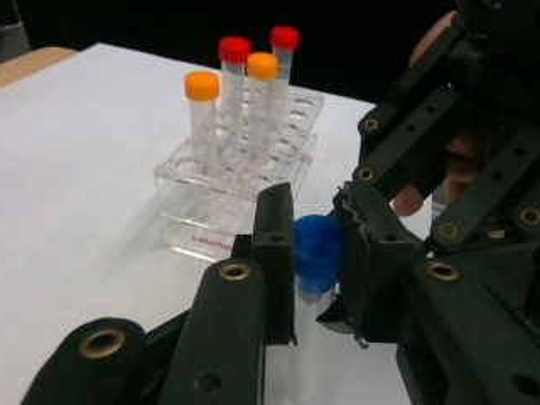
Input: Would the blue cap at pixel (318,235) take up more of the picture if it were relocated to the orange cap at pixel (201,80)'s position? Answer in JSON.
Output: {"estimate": "no"}
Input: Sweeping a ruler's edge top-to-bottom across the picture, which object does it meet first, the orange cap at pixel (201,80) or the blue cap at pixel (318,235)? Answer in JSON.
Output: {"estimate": "the orange cap"}
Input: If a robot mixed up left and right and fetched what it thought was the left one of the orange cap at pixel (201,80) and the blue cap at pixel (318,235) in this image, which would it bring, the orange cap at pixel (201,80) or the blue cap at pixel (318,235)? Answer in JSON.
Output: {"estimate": "the blue cap"}
